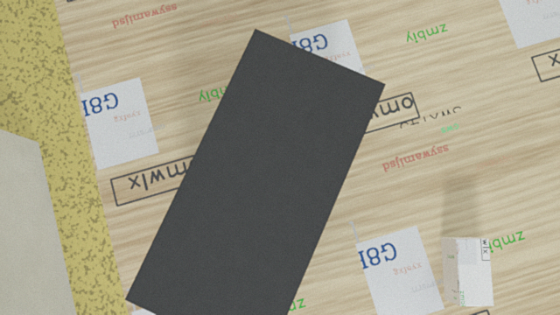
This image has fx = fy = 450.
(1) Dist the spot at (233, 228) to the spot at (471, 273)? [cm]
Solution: approx. 27.2 cm
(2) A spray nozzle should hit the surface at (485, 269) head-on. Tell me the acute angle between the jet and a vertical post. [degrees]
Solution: approx. 1 degree
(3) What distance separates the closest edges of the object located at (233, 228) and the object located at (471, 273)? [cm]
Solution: approx. 13.1 cm
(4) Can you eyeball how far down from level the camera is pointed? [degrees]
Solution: approx. 81 degrees
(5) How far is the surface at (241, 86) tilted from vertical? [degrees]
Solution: approx. 90 degrees
